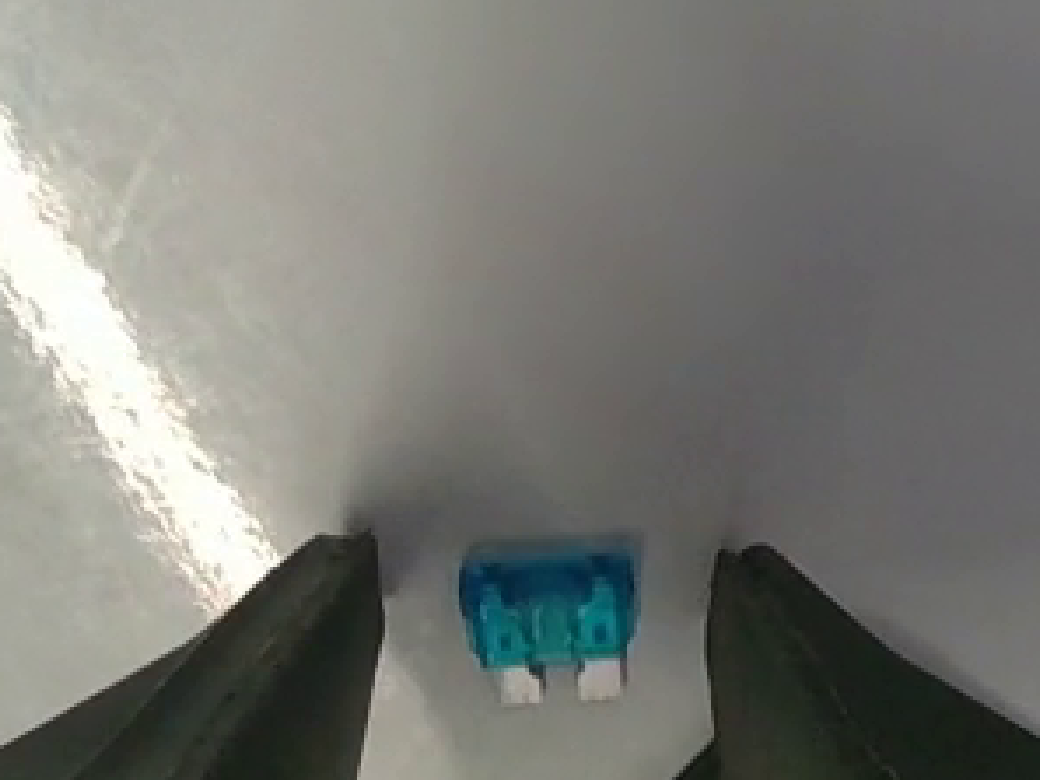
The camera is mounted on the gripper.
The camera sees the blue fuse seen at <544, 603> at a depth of 14.5 centimetres.
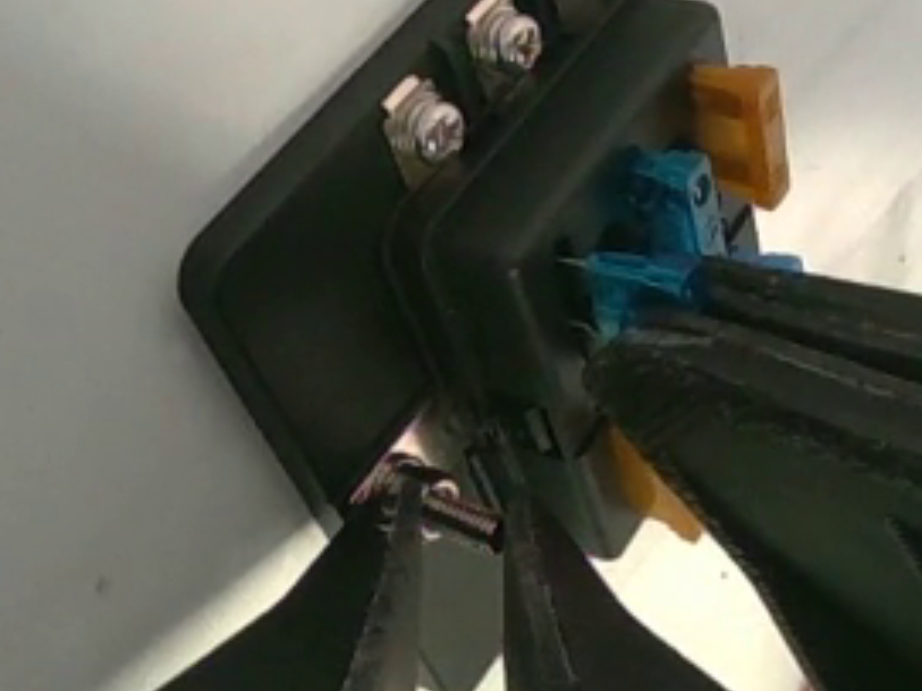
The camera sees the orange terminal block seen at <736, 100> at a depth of 15.2 centimetres.
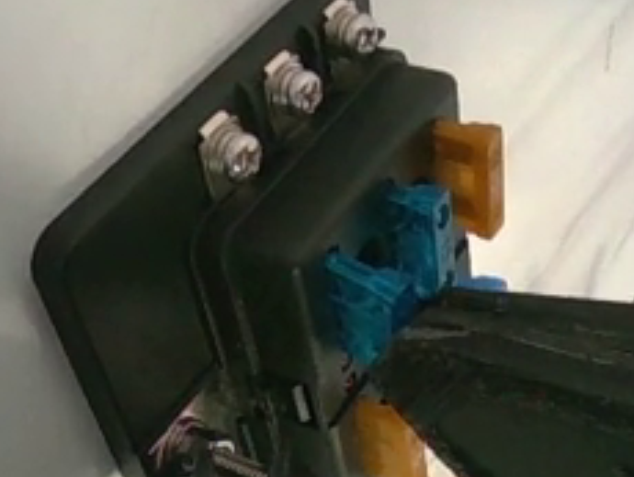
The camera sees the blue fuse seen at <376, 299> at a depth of 14.1 centimetres.
